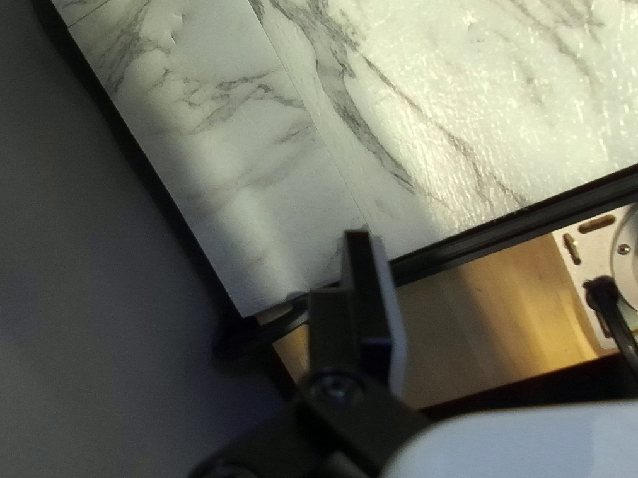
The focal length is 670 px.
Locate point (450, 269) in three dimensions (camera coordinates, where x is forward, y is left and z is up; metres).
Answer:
(0.617, -0.116, -0.028)

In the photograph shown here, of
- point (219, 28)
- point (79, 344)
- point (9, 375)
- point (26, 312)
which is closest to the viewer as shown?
point (9, 375)

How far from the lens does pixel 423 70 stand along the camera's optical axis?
21.58 inches

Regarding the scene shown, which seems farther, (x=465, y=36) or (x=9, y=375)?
(x=465, y=36)

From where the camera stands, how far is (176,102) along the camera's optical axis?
0.599m

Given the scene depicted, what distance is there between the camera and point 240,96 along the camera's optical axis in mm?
586

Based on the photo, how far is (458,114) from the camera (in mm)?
556

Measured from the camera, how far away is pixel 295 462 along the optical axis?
0.100 metres

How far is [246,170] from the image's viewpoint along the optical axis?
0.611 metres

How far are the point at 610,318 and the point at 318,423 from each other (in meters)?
0.541

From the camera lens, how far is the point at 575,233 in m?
0.578

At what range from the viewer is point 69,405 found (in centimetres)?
47.8

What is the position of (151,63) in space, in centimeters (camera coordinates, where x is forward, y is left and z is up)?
(58.9, 14.3, 15.0)

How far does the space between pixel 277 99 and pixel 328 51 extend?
0.058 m

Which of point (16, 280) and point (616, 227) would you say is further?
point (616, 227)

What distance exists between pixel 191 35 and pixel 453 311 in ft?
1.088

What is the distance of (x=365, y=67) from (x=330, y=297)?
17.60 inches

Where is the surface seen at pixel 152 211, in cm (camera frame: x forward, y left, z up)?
(64.6, 15.7, 2.6)

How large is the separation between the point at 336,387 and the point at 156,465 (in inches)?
18.60

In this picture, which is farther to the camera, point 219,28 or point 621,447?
point 219,28

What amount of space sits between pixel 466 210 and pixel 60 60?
14.82 inches

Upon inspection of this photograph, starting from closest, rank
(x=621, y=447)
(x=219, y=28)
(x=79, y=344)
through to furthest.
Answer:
1. (x=621, y=447)
2. (x=79, y=344)
3. (x=219, y=28)

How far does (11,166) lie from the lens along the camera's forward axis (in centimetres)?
51.3
